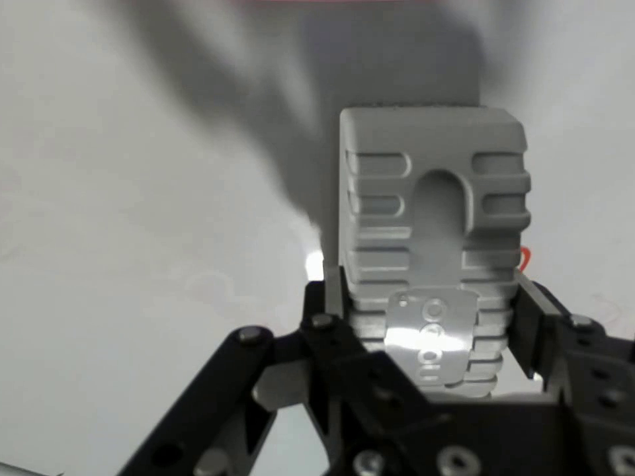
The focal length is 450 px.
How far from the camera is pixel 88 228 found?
0.184 metres

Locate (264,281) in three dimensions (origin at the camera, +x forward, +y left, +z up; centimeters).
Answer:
(20.2, 2.3, -2.0)

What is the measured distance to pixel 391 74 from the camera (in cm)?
15.8

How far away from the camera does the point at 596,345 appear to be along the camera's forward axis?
0.116 meters

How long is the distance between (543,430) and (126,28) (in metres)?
0.158

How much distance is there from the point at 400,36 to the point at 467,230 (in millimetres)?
70

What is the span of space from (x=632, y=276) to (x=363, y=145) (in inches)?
6.44

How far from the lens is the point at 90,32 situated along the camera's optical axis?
0.146 meters

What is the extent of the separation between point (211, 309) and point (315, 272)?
51mm

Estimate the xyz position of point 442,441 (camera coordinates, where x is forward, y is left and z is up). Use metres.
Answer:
(0.076, -0.021, -0.034)

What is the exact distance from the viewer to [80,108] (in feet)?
0.518

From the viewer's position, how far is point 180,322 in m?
0.211

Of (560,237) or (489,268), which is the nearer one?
(489,268)

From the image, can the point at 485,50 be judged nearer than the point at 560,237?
Yes

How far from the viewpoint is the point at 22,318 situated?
206mm

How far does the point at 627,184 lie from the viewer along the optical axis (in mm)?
186

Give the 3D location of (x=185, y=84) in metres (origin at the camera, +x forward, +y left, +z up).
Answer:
(0.156, 0.045, 0.052)

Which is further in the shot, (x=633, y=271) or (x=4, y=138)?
(x=633, y=271)

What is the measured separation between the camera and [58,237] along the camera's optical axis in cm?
18.5

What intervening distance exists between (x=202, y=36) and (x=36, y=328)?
15.2 centimetres

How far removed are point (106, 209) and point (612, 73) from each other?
0.197 m
